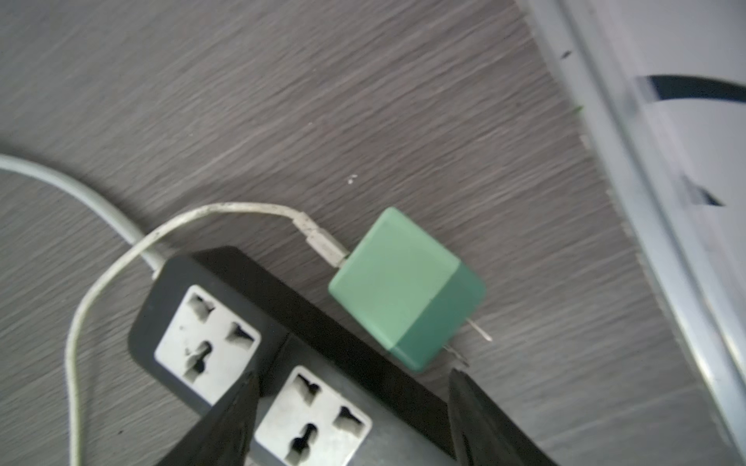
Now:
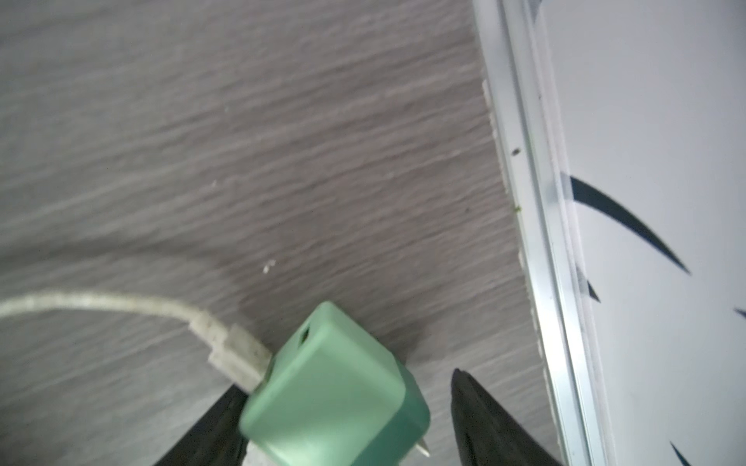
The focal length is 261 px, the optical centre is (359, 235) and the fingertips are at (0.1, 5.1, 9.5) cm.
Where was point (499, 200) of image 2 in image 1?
[549, 89]
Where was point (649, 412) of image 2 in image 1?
out of view
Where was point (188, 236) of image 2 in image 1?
[295, 164]
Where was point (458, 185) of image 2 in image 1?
[505, 85]
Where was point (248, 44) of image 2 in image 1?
[325, 21]
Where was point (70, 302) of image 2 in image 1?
[225, 207]
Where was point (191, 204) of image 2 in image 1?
[296, 141]
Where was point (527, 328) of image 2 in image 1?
[607, 210]
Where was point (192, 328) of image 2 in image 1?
[295, 223]
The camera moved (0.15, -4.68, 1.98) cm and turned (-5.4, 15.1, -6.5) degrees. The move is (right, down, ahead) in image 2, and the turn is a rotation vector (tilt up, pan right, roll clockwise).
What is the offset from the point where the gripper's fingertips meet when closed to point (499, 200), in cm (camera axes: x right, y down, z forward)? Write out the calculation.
In image 1: (549, 89)
Lens distortion: small
Without the rotation = (549, 89) rotated by (5.4, -15.1, 6.5) degrees = (480, 97)
Disparity in y = 97 − 200 = -103 px
Pixels from centre = 97 − 235 = -138 px
Depth = (focal length × move down − pixels from centre × move ahead) ÷ disparity = (261 × (-4.68) − (-138) × 1.98) ÷ (-103) = (-1221.48 − (-273.24)) ÷ (-103) = -948.24 ÷ (-103) = 9.2 cm
Right of the camera = (x − centre x) × depth ÷ focal length = (499 − 359) × 9.2 ÷ 261 = 4.9 cm
Down from the camera = (y − centre y) × depth ÷ focal length = (200 − 235) × 9.2 ÷ 261 = -1.2 cm
From the fingertips = (right, down, depth) − fingertips = (4.9, -1.2, 9.2) − (0.1, 5.1, 9.5) = (4.8, -6.3, -0.3) cm
Between the fingers? no
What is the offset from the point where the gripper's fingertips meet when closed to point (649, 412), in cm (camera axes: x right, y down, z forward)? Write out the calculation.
In image 1: out of view, so can't triangulate
Depth by eye ≈ 15.0 cm
Right of the camera ≈ 16.7 cm
Down from the camera ≈ 9.5 cm
From the fingertips = (right, down, depth) − fingertips = (16.7, 9.5, 15.0) − (0.1, 5.1, 9.5) = (16.6, 4.4, 5.5) cm
Between the fingers? no
